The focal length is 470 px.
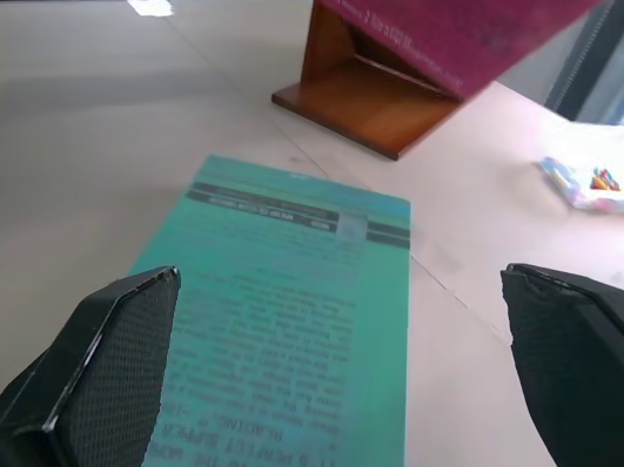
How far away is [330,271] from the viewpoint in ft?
0.892

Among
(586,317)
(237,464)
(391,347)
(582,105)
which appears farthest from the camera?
(582,105)

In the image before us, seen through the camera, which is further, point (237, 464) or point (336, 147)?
point (336, 147)

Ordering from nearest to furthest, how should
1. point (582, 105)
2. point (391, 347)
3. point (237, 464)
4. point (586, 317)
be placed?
1. point (586, 317)
2. point (237, 464)
3. point (391, 347)
4. point (582, 105)

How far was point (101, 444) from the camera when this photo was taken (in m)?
0.064

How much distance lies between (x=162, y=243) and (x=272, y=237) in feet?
0.215

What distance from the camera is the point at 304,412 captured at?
0.205m

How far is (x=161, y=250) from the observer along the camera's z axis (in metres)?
0.268

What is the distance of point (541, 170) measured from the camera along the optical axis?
17.54 inches

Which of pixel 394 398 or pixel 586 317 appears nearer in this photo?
pixel 586 317

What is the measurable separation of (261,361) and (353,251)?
3.79 inches

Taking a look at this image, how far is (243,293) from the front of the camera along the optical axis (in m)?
0.251

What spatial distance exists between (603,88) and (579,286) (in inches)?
31.36

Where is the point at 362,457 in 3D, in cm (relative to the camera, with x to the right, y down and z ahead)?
(2.1, 9.3, 19.2)

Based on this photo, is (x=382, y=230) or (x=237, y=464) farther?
(x=382, y=230)

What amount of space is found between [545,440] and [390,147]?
1.184 ft

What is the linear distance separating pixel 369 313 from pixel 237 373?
0.256ft

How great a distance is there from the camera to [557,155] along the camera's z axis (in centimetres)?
47.1

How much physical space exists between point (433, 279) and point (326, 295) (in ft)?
0.300

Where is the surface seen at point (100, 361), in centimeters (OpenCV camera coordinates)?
(-3.0, 1.8, 6.5)

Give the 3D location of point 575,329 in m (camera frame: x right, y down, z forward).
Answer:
(0.042, 0.015, 0.075)

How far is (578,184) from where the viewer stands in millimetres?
409

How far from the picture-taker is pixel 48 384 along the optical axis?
6.0cm
